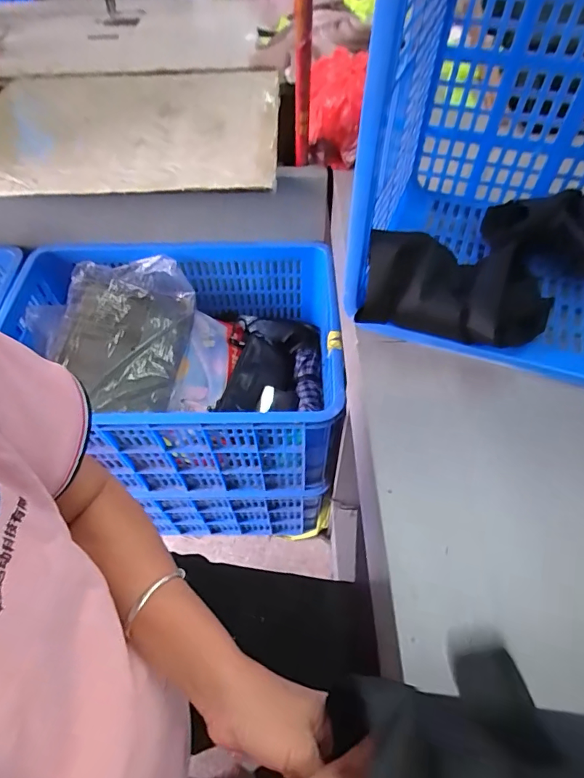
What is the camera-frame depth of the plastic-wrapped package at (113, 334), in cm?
84.7
